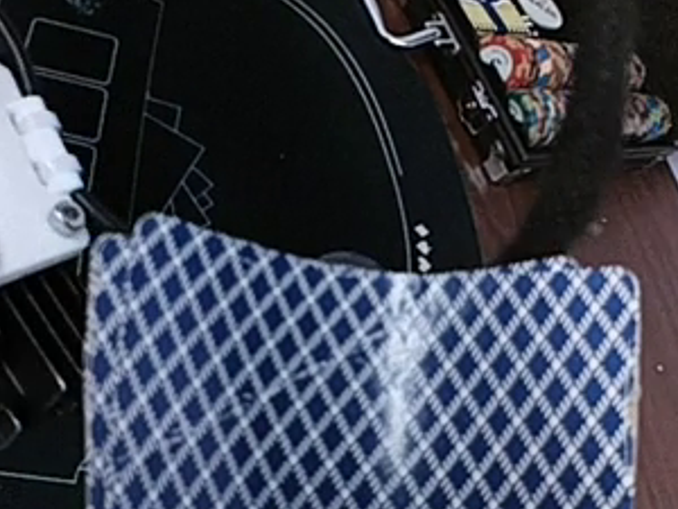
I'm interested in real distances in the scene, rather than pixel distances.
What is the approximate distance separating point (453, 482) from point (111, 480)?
0.032m

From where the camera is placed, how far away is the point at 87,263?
0.464 ft

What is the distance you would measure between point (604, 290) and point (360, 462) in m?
0.030

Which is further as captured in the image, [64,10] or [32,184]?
[64,10]

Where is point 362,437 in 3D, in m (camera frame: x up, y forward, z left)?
(-0.017, 0.072, -0.002)

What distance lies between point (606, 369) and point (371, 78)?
398 mm

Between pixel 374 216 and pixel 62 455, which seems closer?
pixel 62 455

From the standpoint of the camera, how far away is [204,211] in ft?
1.167

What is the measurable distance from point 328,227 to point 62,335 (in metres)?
0.264

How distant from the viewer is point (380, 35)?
0.475 metres

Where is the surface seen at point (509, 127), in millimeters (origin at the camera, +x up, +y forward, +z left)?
(78, 455, -103)

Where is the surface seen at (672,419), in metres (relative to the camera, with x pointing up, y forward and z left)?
(-0.106, 0.468, -0.222)

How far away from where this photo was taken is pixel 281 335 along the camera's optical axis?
74 millimetres

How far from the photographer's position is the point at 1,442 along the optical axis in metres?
0.125

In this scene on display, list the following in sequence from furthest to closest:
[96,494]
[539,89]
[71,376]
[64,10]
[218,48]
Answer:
[539,89] → [218,48] → [64,10] → [71,376] → [96,494]

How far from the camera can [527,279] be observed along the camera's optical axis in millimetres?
76

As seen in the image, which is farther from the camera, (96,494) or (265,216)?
(265,216)

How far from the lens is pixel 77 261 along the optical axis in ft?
0.461

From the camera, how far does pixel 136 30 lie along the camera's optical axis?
38.5 centimetres

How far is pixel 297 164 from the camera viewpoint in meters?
0.397

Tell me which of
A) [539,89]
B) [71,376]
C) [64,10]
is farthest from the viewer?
[539,89]

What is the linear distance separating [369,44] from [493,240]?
0.144 metres

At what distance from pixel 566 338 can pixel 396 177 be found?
358mm
